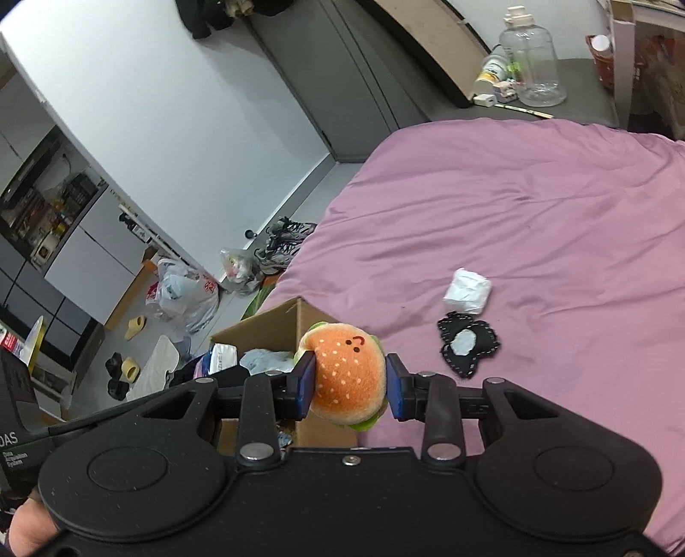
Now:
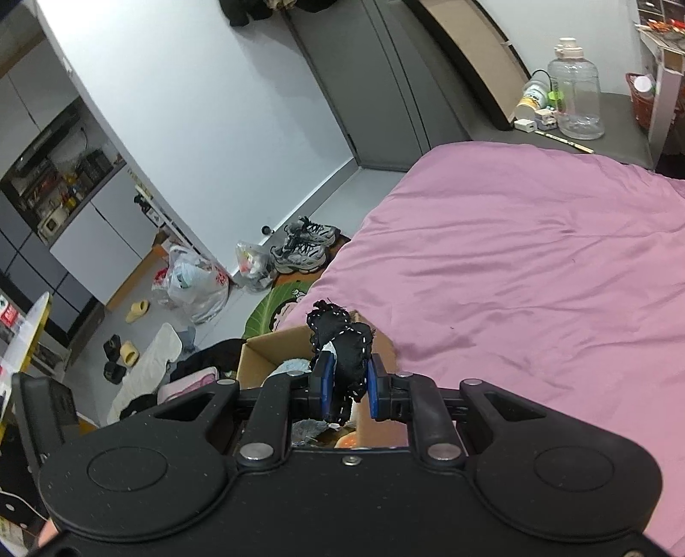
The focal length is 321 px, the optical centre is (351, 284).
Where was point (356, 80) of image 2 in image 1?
[322, 77]
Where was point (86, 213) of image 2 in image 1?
[76, 236]
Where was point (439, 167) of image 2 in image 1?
[395, 151]
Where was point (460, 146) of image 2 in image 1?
[417, 128]
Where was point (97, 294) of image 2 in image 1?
[95, 316]
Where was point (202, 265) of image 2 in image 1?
[190, 274]
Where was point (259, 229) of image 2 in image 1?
[243, 234]
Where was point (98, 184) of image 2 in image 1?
[85, 207]
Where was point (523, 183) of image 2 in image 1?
[478, 156]
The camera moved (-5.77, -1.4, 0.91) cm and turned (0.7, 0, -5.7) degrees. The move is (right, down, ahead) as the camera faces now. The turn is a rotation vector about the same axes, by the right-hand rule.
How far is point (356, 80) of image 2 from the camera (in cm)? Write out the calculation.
Same point in image 1: (322, 77)
Lens distortion: too large to triangulate
Depth ≈ 122.3 cm
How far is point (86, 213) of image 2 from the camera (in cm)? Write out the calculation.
Same point in image 1: (76, 236)
Lens distortion: too large to triangulate
Depth ≈ 163.0 cm
